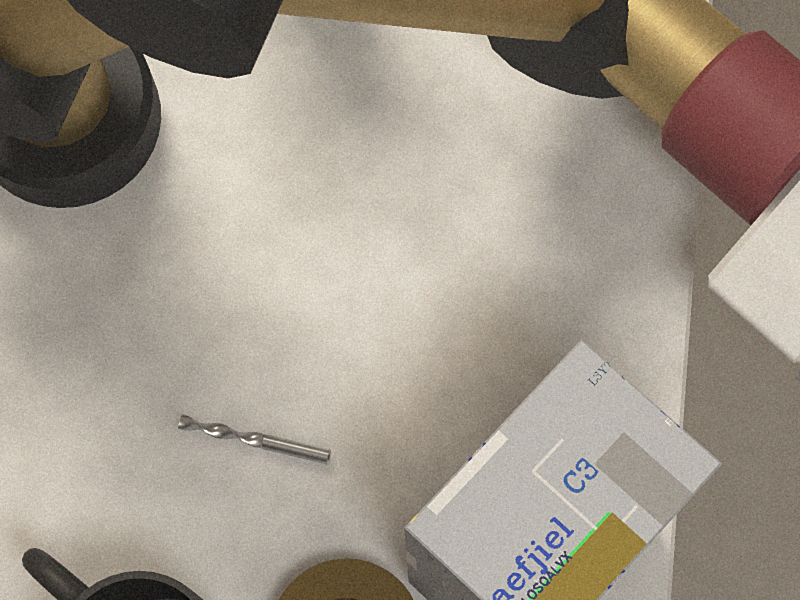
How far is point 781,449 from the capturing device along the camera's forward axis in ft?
5.171

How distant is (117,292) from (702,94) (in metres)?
0.285

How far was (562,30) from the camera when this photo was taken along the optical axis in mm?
727

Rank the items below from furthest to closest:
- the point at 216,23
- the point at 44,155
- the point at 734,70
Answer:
the point at 44,155 → the point at 734,70 → the point at 216,23

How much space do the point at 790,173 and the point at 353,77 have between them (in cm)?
23.3

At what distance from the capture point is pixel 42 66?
68.8 cm

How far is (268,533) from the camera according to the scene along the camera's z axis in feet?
2.590

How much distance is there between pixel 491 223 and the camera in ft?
2.710

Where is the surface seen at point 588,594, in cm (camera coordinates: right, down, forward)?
(6.5, 10.1, 60.8)

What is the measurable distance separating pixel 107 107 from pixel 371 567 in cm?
24.0

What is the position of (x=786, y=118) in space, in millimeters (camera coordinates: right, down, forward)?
(155, -73, 708)

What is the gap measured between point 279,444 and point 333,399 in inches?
1.30

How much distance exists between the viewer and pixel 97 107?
79.3cm

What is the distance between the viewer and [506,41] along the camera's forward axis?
76.4 cm

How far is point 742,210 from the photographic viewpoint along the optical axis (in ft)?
2.392

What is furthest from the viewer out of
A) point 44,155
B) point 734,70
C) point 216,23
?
point 44,155

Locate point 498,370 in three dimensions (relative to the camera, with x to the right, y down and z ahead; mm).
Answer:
(45, 32, 808)

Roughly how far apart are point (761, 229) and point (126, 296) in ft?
0.961

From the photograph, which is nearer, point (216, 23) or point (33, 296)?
point (216, 23)

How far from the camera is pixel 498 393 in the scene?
0.805 m

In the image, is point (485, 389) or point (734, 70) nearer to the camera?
point (734, 70)

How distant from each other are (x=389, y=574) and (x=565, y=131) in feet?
0.746
